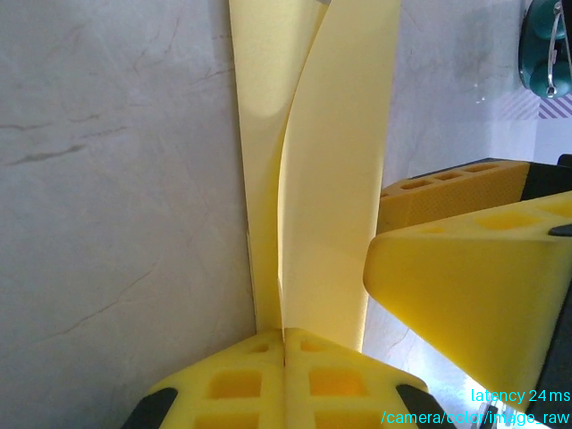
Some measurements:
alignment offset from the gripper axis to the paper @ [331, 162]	1.3 cm to the right, 4.3 cm up
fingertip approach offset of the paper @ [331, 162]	2.5 cm
